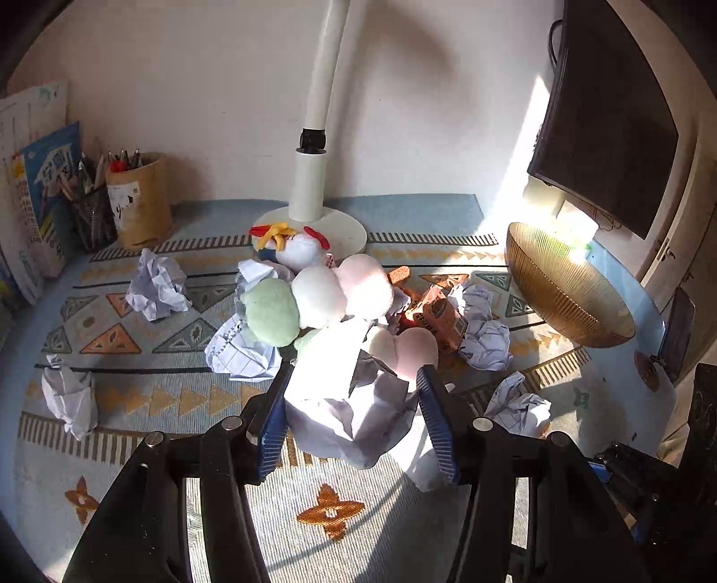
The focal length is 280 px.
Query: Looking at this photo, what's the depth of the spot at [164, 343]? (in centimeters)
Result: It's roughly 20.6 cm from the lens.
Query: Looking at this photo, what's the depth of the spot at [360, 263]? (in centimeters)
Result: It's roughly 20.6 cm from the lens.
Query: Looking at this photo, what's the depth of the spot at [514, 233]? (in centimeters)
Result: It's roughly 38.3 cm from the lens.
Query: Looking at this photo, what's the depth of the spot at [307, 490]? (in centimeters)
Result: It's roughly 14.7 cm from the lens.
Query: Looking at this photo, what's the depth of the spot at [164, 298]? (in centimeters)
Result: It's roughly 21.6 cm from the lens.
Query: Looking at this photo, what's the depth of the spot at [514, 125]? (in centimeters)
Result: It's roughly 39.5 cm from the lens.
